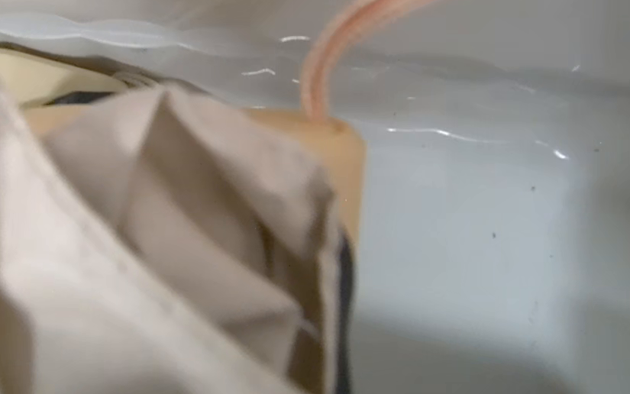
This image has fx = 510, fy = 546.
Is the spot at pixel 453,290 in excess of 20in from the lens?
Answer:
No.
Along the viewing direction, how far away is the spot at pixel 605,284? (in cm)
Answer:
19.7
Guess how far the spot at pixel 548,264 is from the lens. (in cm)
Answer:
20.5
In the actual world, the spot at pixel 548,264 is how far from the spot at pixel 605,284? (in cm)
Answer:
1.5
